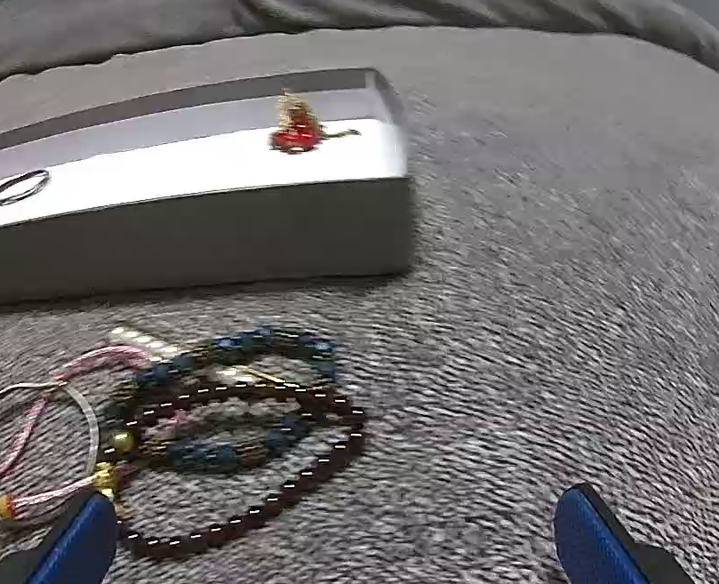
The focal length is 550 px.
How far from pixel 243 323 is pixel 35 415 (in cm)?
7.6

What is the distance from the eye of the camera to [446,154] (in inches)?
11.32

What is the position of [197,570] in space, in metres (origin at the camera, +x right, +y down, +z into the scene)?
(-0.040, 0.068, 0.118)

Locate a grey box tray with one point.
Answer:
[125, 246]

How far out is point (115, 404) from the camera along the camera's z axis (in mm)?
150

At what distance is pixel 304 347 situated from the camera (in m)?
0.166

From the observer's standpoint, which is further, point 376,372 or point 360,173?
point 360,173

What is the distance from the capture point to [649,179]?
0.832 feet

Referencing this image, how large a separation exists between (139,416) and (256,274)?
0.066m

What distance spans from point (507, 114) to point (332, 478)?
29.6cm

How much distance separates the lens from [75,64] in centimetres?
76.5

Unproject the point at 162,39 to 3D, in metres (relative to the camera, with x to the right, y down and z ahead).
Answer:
(-0.295, -0.395, 0.740)

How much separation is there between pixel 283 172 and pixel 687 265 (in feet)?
0.647

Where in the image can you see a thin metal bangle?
(17, 188)

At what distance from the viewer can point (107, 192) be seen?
29.0 cm

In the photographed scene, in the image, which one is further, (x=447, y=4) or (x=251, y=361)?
(x=447, y=4)

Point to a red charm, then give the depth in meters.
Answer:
[293, 133], 0.303 meters

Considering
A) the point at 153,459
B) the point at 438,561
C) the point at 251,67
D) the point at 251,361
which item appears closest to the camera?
the point at 438,561

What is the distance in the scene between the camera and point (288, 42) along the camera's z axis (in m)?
0.649

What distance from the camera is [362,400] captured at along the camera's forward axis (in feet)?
0.501
